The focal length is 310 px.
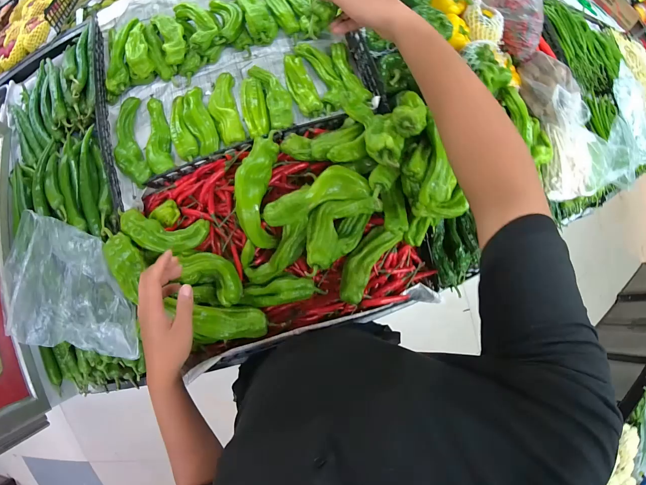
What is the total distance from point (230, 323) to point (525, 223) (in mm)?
416

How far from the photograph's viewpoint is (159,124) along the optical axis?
1.577ft

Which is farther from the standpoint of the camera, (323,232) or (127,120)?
(127,120)

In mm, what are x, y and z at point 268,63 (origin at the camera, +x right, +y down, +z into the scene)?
(-108, -360, 545)

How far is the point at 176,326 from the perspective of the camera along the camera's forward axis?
1.091 ft

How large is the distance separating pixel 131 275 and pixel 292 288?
246mm

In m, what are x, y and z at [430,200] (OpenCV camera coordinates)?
(0.144, -0.055, 0.395)

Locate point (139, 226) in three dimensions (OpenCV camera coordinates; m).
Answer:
(-0.277, -0.021, 0.410)

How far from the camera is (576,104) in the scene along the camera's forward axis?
430mm

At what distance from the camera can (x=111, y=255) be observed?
0.381 metres

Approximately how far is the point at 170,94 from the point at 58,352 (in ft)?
1.807

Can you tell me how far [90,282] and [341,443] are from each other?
0.461m

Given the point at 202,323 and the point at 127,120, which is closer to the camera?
the point at 202,323

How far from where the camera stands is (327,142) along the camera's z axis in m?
0.427

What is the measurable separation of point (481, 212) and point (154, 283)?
0.359 m

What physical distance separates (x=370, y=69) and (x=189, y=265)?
467mm

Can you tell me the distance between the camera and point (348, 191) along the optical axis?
0.425 m

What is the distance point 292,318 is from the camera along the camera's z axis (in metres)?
0.501

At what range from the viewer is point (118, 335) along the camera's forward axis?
407 millimetres

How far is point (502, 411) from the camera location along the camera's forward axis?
0.542ft
